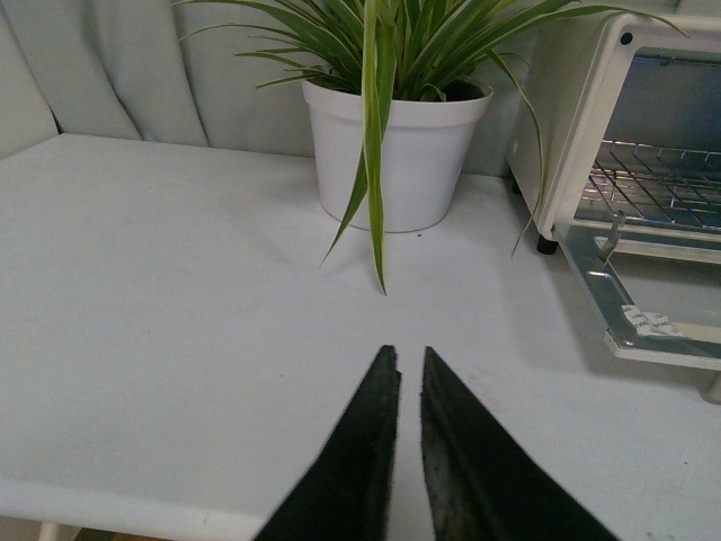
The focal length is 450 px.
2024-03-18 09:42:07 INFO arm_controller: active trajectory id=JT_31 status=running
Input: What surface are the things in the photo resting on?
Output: A white tabletop
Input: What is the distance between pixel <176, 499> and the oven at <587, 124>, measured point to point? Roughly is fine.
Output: I'd say 37cm.
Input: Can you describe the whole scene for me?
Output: A leafy green plant in a white pot stands at the back of a white table, in front of a light grey curtain. To its right is a small, light-coloured oven with its door open and a wire rack inside. Two dark gripper fingers reach in from the bottom of the photo.
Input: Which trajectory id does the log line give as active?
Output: The active trajectory id is JT_31.
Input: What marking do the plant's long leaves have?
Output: The green leaves have pale, yellowish stripes along their edges.
